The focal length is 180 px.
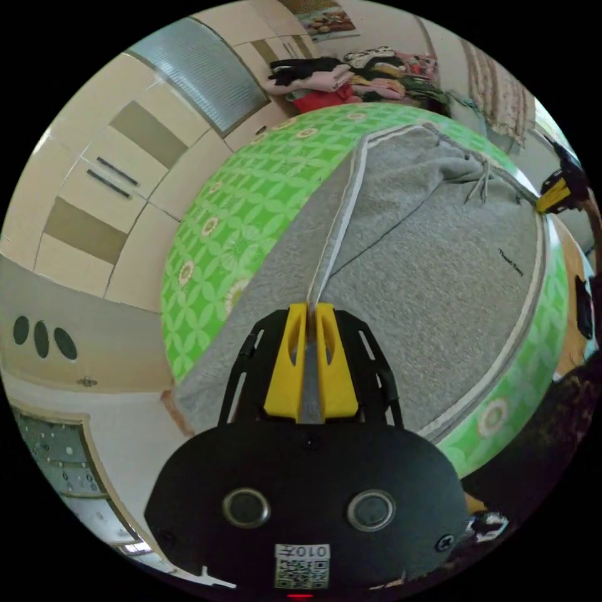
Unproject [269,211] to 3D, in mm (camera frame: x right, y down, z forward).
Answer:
(-71, -197, 333)

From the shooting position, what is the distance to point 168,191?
56.9cm

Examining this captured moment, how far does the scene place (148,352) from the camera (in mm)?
1290

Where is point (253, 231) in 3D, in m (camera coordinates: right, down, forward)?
(-0.102, -0.152, 0.333)

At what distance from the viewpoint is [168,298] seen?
0.411 meters

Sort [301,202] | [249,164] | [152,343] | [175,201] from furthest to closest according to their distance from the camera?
[152,343] > [175,201] > [249,164] > [301,202]

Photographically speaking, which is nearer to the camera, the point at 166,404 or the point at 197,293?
the point at 197,293

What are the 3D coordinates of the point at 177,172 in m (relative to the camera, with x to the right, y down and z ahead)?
(-0.593, -0.632, 0.552)

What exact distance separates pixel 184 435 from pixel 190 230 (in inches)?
83.26

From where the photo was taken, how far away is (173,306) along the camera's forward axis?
0.389 m

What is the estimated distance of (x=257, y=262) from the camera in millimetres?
306

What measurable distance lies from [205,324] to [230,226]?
0.766ft

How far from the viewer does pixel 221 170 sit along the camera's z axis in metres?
0.525

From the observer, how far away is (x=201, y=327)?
324mm

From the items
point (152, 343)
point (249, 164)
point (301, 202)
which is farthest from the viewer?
point (152, 343)

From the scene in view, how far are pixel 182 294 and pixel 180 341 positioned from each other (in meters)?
0.119

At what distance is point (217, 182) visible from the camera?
1.618 ft

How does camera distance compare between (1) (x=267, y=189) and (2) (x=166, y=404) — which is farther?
(2) (x=166, y=404)

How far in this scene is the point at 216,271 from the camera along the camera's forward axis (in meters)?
0.347

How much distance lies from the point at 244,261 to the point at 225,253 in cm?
7.1

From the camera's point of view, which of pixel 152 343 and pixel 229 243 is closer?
pixel 229 243

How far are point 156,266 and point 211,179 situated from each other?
495 mm

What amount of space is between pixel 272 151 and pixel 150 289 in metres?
0.827
